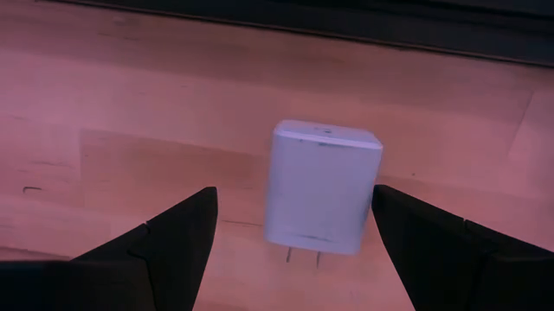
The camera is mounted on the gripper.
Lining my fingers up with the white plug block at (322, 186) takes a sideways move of 0.6 centimeters to the right.
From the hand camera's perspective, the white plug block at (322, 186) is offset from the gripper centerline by 0.9 centimeters up.
